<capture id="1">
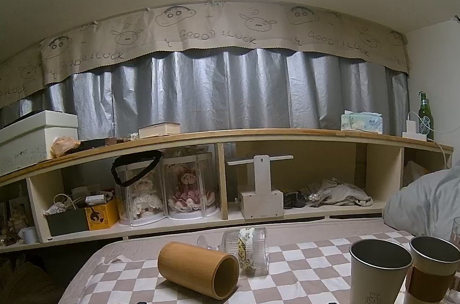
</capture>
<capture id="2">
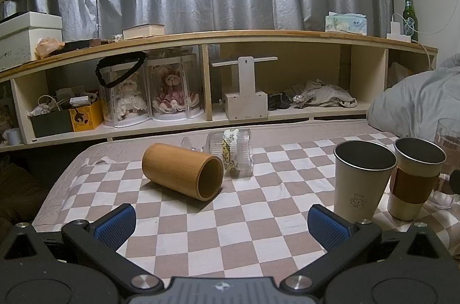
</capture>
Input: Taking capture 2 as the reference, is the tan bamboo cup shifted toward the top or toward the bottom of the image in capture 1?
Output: Toward the bottom.
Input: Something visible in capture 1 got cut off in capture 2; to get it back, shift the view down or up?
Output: Up.
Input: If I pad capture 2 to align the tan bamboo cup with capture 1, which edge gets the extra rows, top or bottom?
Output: Top.
